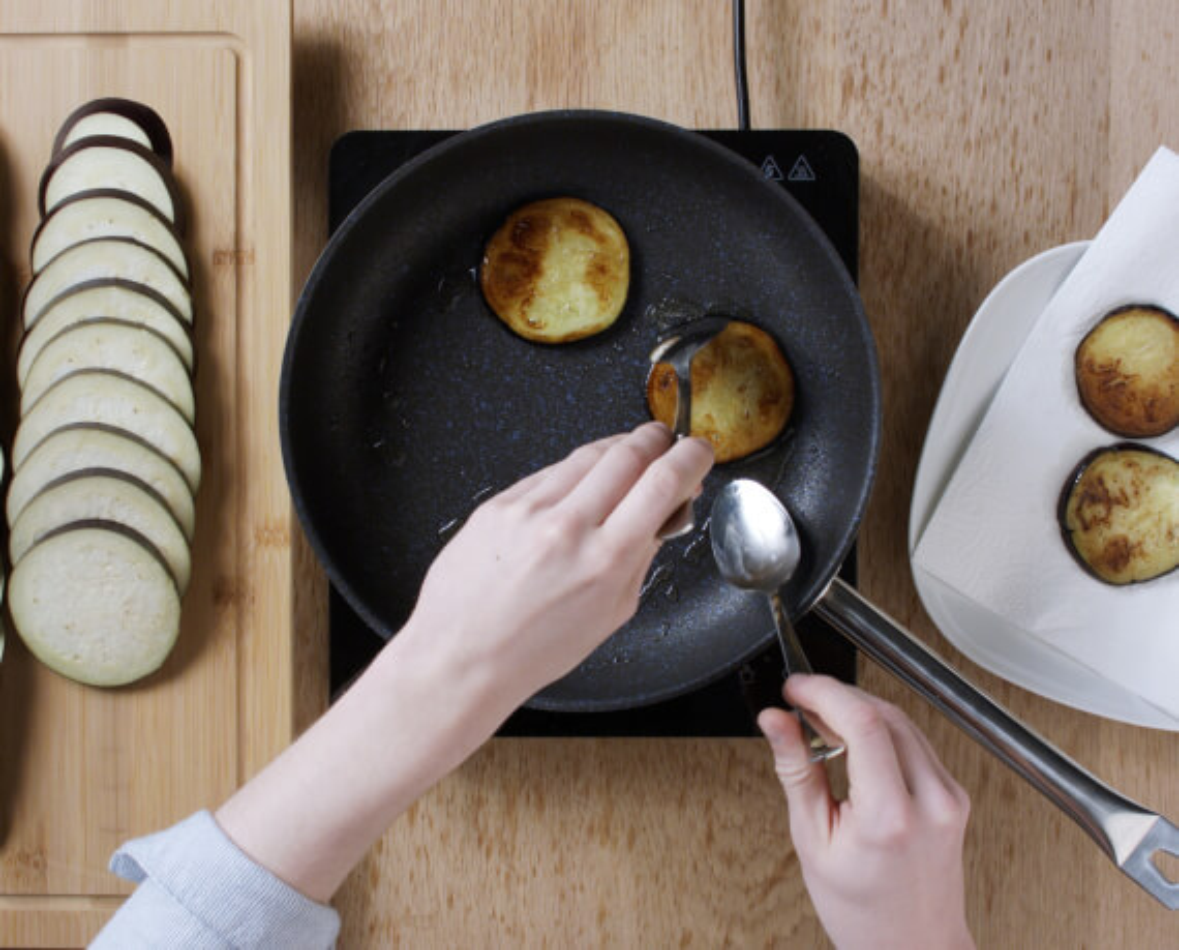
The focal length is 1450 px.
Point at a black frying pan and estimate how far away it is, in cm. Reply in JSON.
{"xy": [524, 402], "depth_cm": 71.7}
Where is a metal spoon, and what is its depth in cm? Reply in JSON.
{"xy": [766, 570], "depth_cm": 67.6}
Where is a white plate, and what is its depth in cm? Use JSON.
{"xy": [942, 464], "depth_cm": 72.3}
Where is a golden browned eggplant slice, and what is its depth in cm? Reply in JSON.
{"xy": [557, 270], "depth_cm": 71.1}
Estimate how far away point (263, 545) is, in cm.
72.7
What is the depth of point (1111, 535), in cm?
71.6
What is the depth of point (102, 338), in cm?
70.8
